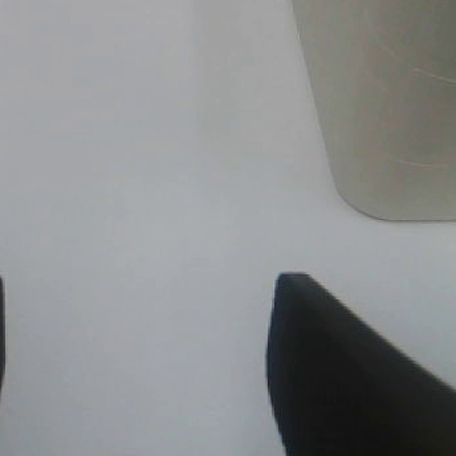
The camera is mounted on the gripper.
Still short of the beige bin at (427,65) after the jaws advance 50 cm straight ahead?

Nope

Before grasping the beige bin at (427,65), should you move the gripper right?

Yep

